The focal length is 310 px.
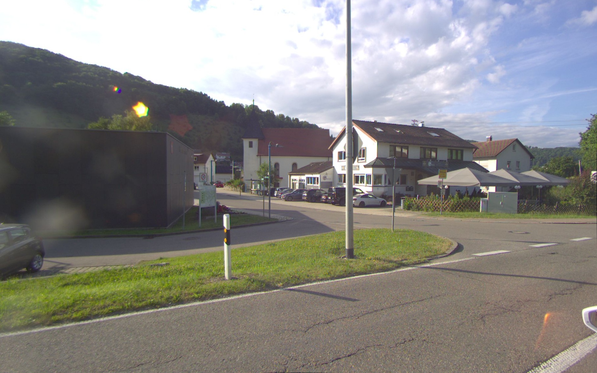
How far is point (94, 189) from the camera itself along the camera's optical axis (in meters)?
18.0

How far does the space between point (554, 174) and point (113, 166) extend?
41639mm

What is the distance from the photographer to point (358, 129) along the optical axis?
38.3 m

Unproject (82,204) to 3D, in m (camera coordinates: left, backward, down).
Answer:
(12.77, -17.93, 0.89)

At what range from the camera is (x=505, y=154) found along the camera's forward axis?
158ft

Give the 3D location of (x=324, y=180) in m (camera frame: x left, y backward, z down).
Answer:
(-3.34, -43.99, -1.18)

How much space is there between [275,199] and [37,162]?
25.0 m

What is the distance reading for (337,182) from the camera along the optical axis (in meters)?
43.1

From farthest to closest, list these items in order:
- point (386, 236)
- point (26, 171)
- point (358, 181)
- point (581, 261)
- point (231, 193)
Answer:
point (231, 193) > point (358, 181) > point (26, 171) > point (386, 236) > point (581, 261)

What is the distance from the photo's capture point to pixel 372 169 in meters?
34.2

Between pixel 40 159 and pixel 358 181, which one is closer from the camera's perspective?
pixel 40 159

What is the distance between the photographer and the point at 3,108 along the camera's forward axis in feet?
138

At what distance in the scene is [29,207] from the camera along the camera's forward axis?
17353 millimetres

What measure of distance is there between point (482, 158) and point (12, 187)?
55616 millimetres

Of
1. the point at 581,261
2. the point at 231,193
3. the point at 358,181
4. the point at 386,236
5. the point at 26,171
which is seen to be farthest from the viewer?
the point at 231,193

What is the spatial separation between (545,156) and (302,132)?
4476 cm

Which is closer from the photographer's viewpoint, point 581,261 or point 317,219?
point 581,261

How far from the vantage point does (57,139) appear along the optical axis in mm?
17461

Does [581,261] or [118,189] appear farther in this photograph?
[118,189]

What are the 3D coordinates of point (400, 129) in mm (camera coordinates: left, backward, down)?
(-12875, -39729, -7374)

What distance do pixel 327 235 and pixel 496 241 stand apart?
5.64 m

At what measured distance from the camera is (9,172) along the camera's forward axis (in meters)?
17.0

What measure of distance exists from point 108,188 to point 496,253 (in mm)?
19570
